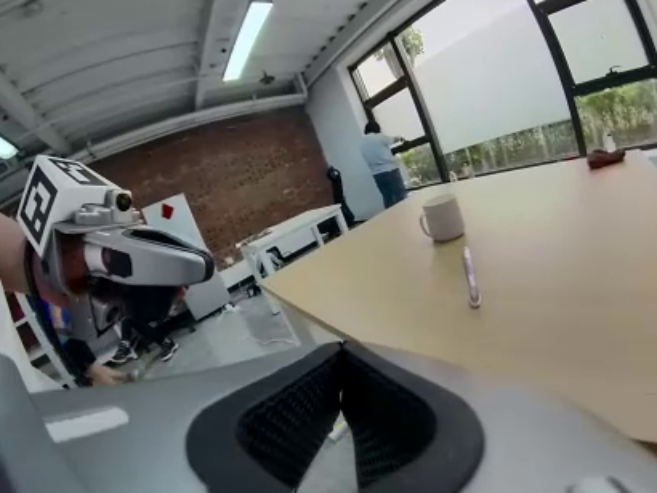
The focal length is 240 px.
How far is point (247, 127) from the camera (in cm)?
353.4
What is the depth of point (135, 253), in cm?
13.9
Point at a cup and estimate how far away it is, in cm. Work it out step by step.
Location: (439, 216)
Edges: (422, 225), (460, 212)
Size in pixels = sqrt((460 - 422)^2 + (225 - 212)^2) = 40 px
Actual size ≈ 8.9 cm
Distance from the camera = focal length * actual size / size in pixels = 240 * 8.9 / 40 = 53.4 cm
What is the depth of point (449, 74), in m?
2.376
